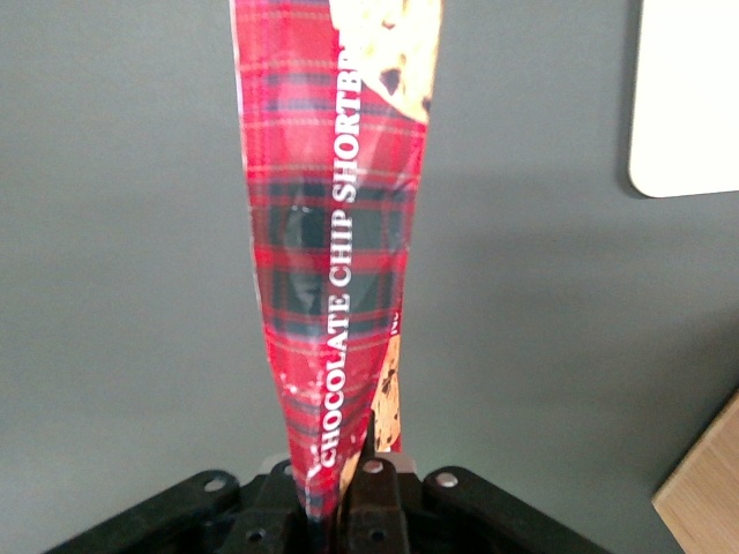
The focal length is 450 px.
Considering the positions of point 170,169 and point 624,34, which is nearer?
point 624,34

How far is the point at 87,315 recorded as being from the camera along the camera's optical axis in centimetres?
57.3

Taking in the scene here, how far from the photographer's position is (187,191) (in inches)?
20.00

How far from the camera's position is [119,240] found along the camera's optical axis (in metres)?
0.535

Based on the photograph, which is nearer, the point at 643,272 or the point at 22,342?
the point at 643,272

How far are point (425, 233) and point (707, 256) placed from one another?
12.36 inches

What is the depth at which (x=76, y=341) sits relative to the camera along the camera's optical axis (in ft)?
1.928

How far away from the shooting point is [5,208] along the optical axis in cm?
52.9

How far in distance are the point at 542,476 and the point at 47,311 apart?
694 mm

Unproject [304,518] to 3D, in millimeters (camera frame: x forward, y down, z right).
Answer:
(97, 51, -15)

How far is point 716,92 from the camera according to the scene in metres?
0.436

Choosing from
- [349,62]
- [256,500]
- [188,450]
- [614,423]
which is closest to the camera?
[349,62]

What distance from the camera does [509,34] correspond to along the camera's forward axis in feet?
1.419

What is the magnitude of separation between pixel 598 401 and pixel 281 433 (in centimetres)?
42.2

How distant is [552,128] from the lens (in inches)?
18.09

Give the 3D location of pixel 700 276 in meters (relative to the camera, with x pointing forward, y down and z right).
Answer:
(0.503, -0.007, 0.370)

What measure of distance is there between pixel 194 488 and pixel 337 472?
0.036m

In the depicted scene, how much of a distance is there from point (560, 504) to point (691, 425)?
0.203 meters

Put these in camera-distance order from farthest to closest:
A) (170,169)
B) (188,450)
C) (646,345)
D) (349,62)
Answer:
(188,450) > (646,345) > (170,169) > (349,62)

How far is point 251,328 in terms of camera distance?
565mm

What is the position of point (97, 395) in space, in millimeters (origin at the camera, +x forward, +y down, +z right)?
(616, 156, -381)

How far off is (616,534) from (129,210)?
78.6 centimetres

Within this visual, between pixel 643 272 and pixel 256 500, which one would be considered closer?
pixel 256 500
